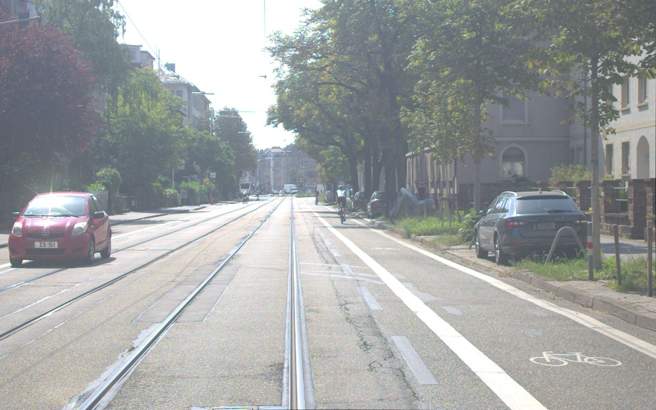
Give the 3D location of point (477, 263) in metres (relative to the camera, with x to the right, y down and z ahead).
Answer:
(3.35, 1.37, 25.80)

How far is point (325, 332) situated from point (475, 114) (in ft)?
68.0

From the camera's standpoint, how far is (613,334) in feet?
41.2

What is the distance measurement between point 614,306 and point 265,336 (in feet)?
16.3

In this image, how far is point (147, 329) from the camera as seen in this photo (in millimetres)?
12781

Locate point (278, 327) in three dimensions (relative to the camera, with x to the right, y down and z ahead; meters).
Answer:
(-0.52, 1.39, 12.89)

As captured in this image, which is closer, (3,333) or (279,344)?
(279,344)

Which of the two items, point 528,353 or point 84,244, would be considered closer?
point 528,353

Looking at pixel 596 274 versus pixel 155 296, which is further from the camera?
pixel 596 274

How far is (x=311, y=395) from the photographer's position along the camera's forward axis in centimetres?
866

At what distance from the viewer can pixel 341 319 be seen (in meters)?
13.8

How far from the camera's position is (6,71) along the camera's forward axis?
47.1 m

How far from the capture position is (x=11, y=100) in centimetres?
4565

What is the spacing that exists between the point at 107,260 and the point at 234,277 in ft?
17.7

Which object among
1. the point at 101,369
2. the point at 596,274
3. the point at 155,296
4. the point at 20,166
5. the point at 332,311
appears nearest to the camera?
the point at 101,369

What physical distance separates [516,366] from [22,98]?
38.8m

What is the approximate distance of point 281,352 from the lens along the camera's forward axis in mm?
10884

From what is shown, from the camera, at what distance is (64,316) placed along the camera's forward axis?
46.2 ft

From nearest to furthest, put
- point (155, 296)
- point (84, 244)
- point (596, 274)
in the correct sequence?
point (155, 296) < point (596, 274) < point (84, 244)

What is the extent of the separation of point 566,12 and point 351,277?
19.3 ft

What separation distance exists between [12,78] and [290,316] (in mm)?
36629

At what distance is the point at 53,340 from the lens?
11.8 m

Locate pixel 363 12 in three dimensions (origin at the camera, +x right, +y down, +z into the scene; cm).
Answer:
(169, -845, 5286)
